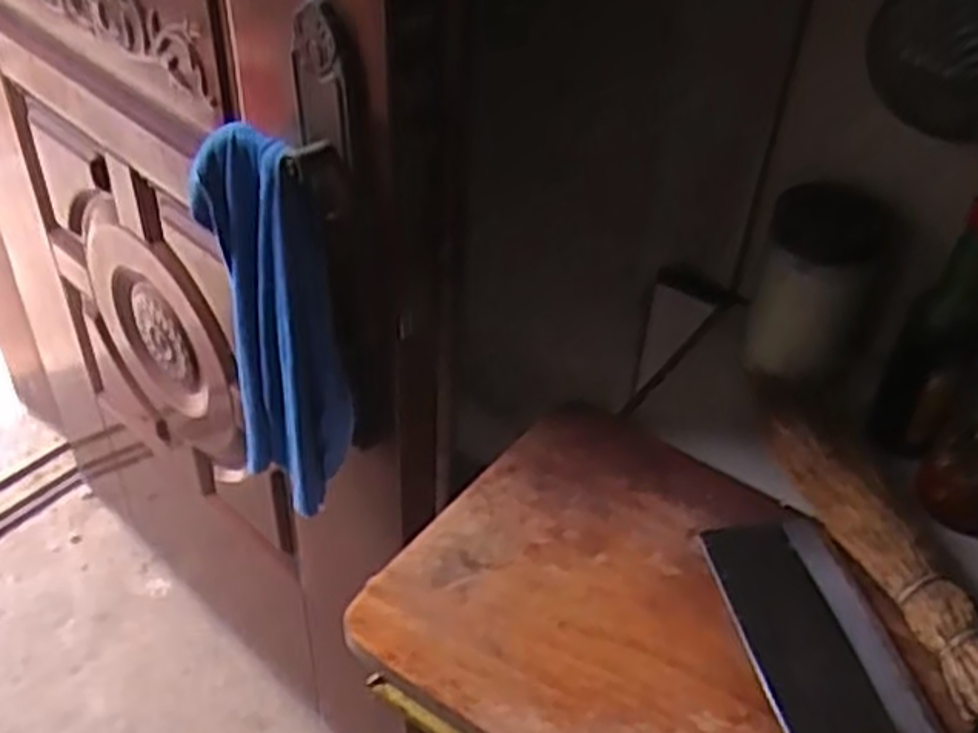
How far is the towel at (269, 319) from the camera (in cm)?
87.0
